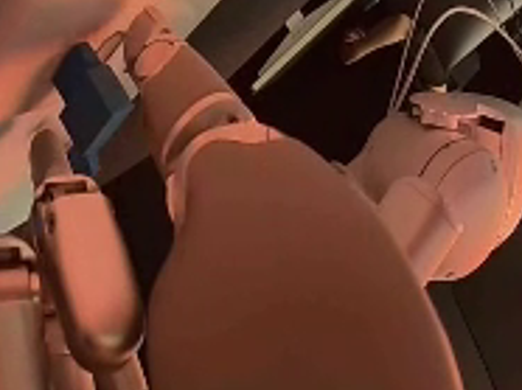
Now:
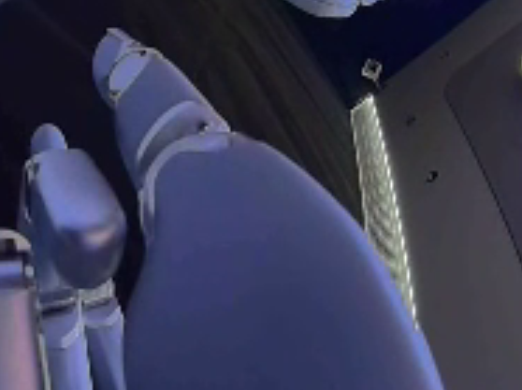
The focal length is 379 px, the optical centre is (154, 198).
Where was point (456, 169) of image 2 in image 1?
[462, 377]
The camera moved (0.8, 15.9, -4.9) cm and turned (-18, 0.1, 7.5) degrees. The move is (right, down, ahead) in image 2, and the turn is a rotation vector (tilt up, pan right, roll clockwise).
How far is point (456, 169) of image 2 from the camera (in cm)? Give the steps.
Same point in image 1: (462, 377)
Lens distortion: too large to triangulate
Depth ≈ 165.4 cm
